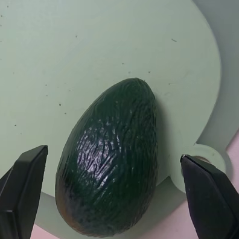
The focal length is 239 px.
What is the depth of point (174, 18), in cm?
15.2
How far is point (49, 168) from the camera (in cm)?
19.2
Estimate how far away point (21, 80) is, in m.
0.187
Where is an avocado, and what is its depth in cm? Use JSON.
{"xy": [108, 157], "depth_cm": 12.2}
